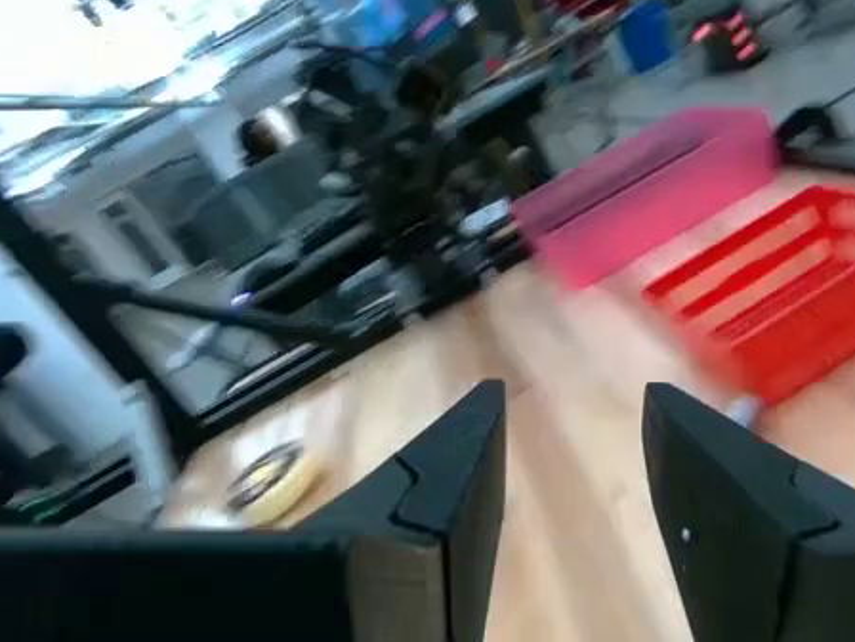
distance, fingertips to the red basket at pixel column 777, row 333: 246 millimeters.
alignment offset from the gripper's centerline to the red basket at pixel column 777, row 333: Right by 124 millimeters, down by 72 millimeters.
